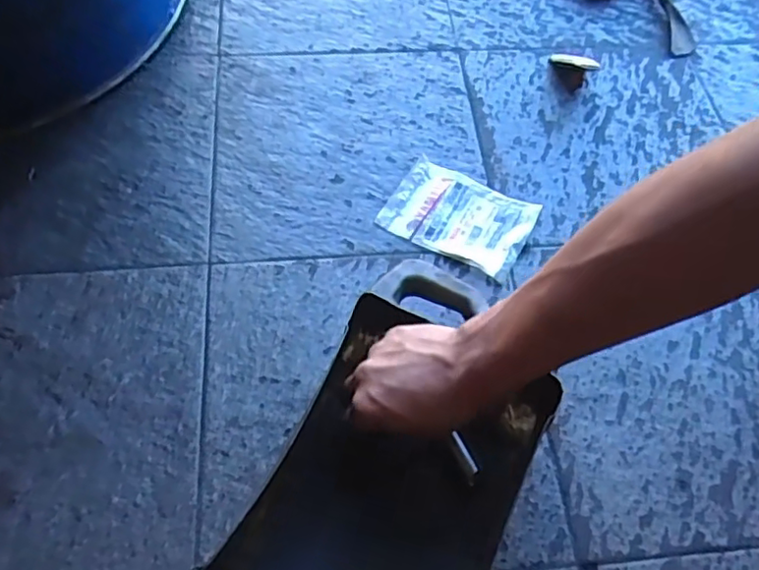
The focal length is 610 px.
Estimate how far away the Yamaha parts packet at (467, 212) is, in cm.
64.0
